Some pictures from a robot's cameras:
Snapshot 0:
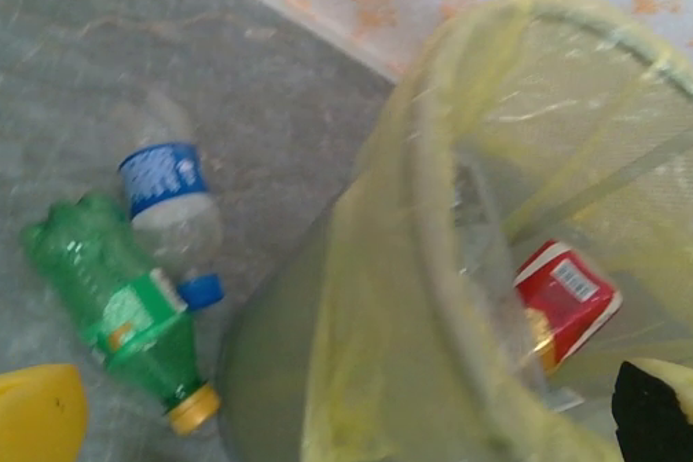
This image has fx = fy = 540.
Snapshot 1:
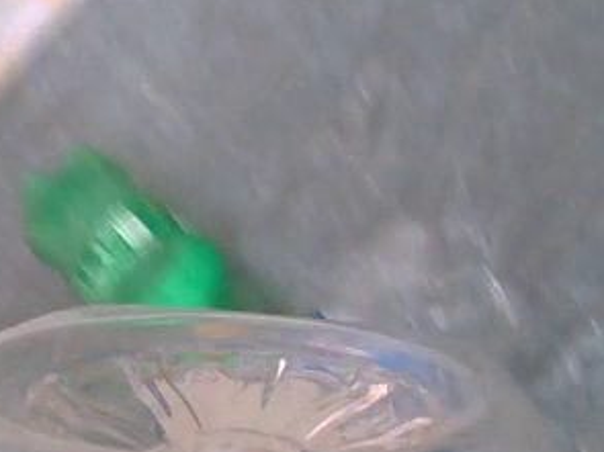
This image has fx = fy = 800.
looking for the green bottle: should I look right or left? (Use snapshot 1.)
left

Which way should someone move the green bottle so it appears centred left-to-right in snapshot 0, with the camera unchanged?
right

